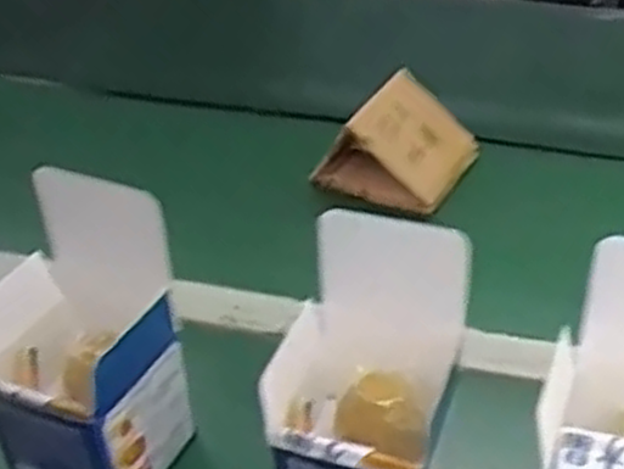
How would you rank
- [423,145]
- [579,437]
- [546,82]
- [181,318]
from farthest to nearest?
[546,82] → [423,145] → [181,318] → [579,437]

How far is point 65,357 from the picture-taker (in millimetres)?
571

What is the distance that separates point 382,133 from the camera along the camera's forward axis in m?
0.782

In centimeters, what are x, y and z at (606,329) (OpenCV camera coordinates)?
(15.6, 5.0, 48.6)

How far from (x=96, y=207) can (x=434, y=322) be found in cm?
18.9

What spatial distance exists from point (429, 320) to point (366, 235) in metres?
0.057

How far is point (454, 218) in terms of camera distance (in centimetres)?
79.5

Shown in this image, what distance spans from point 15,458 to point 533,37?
29.13 inches

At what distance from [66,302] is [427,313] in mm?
204

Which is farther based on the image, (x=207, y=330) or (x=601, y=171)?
(x=601, y=171)

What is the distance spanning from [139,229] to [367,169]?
0.326 m

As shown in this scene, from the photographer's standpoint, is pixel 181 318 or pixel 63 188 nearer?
pixel 63 188

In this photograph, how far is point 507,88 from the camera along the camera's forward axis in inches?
41.98

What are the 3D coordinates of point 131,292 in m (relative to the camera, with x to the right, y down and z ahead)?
(-0.101, 0.033, 0.541)

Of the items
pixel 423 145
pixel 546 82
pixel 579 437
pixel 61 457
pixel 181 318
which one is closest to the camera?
pixel 579 437

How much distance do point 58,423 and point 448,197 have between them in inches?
16.32

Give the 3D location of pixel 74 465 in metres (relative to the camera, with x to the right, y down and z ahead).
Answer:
(-0.131, 0.128, 0.530)

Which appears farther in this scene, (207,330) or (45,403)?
(207,330)

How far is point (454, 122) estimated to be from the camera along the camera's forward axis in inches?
32.71

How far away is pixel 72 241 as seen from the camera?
0.524m

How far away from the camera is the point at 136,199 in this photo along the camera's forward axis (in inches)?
20.04

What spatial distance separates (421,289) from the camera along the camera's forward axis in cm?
48.5

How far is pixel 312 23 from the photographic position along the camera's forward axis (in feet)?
4.256
